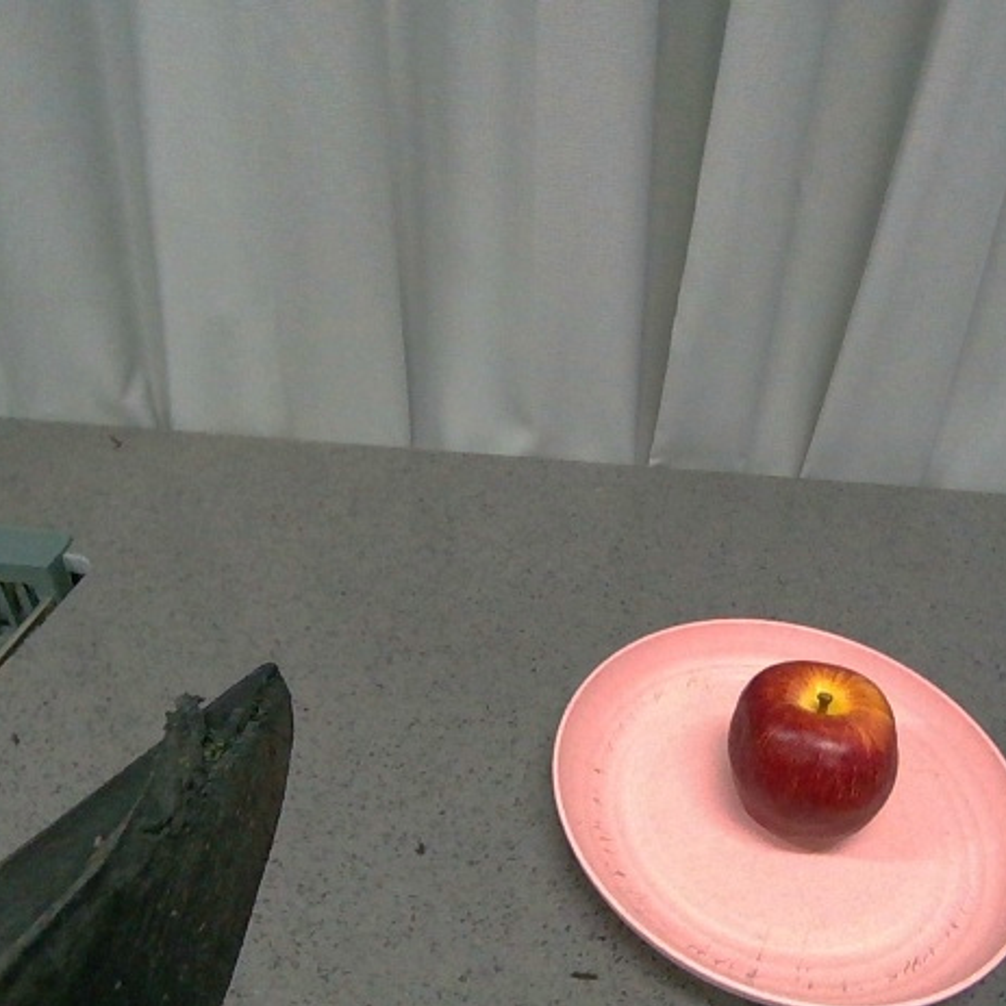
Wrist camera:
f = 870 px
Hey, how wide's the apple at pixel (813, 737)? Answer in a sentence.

The apple at pixel (813, 737) has a width of 0.073 m.

